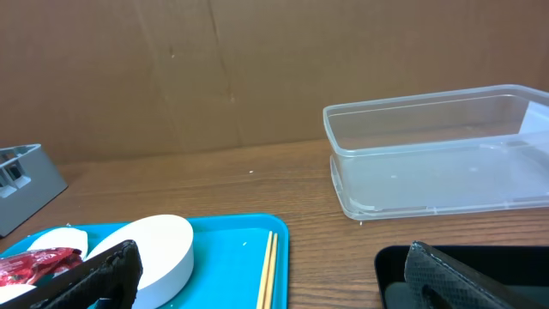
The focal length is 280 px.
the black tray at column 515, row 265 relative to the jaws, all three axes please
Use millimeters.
218 mm right, 123 mm down and 114 mm forward.
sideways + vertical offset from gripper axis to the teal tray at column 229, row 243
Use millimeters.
57 mm left and 187 mm down.
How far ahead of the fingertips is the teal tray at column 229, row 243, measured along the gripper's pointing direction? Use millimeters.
210 mm.
